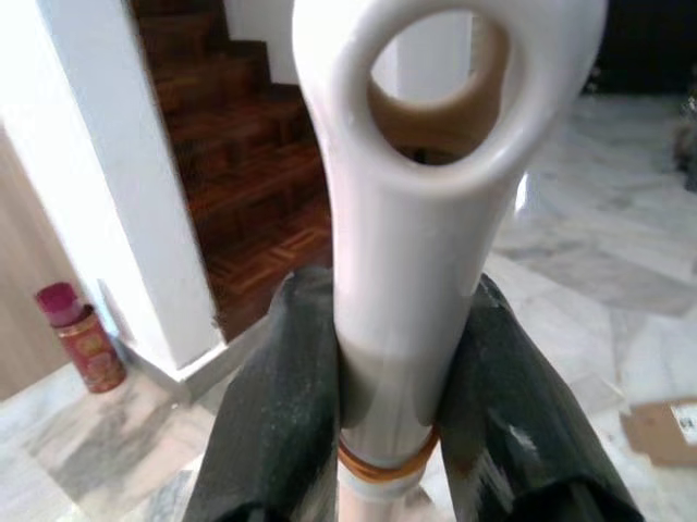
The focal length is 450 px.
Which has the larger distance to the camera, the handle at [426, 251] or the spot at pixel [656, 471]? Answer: The spot at pixel [656, 471]
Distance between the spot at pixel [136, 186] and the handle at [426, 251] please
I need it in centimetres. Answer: ~92.4 cm
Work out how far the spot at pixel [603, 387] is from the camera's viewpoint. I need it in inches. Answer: ~41.0 in
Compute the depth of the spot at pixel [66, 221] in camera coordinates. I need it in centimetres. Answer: ~104.3 cm
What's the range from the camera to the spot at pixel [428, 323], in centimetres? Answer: ~6.3 cm
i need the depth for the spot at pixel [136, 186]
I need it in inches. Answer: ~33.9 in
